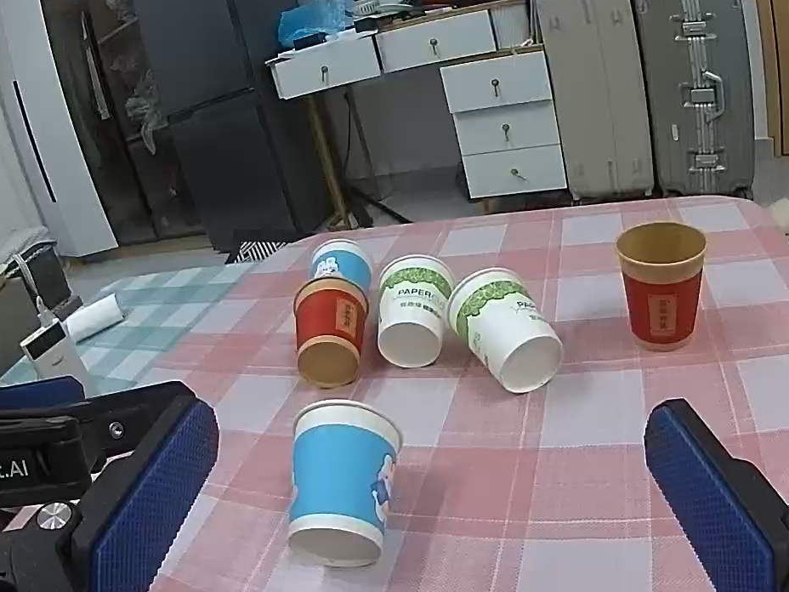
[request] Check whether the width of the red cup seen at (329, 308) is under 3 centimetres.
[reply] no
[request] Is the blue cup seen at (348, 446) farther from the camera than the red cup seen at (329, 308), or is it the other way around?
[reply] the red cup
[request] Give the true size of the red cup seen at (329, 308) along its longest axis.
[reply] approximately 10.2 centimetres
